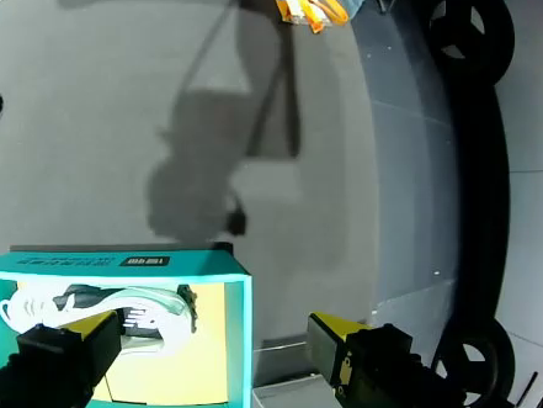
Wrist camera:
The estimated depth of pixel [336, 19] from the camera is 43.1 centimetres.
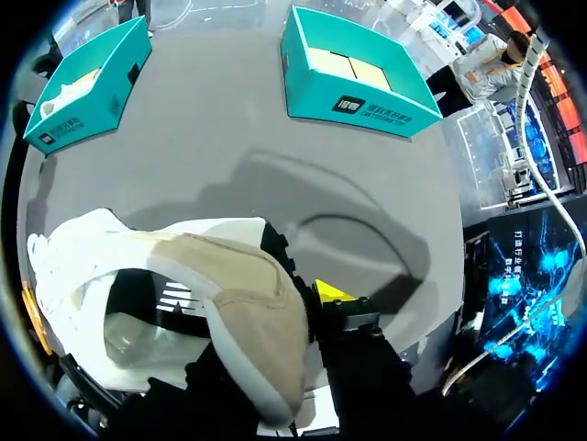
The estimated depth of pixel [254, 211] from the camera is 33.1 centimetres.
